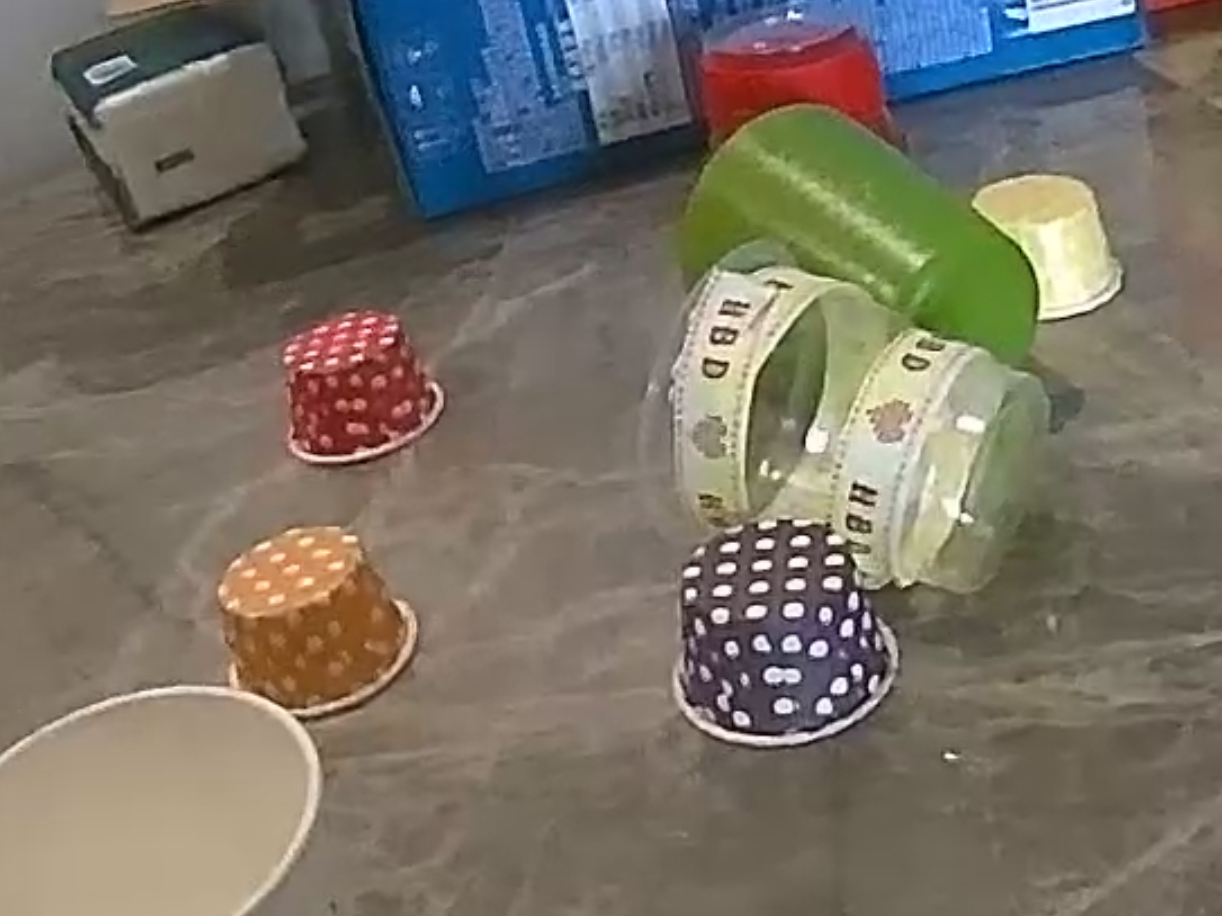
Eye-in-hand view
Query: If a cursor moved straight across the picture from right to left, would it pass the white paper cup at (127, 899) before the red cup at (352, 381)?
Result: no
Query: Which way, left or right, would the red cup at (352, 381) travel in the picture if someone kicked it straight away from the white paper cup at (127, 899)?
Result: right
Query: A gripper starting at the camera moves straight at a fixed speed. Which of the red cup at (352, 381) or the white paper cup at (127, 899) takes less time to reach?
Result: the white paper cup
